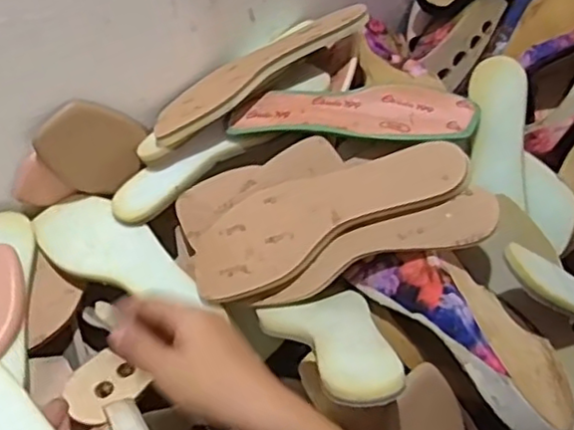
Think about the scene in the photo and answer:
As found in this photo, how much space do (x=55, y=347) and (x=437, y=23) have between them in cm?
55.2

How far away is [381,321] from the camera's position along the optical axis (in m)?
0.549

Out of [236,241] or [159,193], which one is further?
[159,193]

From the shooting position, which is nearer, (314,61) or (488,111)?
(488,111)

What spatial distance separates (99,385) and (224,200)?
19.8 centimetres

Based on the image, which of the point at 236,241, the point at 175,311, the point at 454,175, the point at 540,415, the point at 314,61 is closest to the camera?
the point at 175,311

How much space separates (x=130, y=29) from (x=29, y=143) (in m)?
0.142

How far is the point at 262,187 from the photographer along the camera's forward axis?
599 millimetres

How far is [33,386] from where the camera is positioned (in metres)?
0.570

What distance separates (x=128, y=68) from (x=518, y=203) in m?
0.385

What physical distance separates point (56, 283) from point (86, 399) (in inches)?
5.03

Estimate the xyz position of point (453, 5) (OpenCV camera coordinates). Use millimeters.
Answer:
(191, -240, 749)

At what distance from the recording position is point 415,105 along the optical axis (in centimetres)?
59.4

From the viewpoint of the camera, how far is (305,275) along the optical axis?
0.546 m

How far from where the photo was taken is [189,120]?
2.064ft

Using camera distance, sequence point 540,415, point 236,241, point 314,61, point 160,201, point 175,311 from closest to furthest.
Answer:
point 175,311, point 540,415, point 236,241, point 160,201, point 314,61

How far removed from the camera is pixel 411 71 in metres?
0.669

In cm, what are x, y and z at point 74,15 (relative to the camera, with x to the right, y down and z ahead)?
(-18.0, -16.9, 55.5)

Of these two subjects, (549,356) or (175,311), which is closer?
(175,311)

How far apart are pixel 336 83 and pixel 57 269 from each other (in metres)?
0.325

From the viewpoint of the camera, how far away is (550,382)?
0.483 meters

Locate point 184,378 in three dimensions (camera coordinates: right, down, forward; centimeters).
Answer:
(-6.1, 9.7, 38.9)

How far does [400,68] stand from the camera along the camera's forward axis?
68.0 centimetres
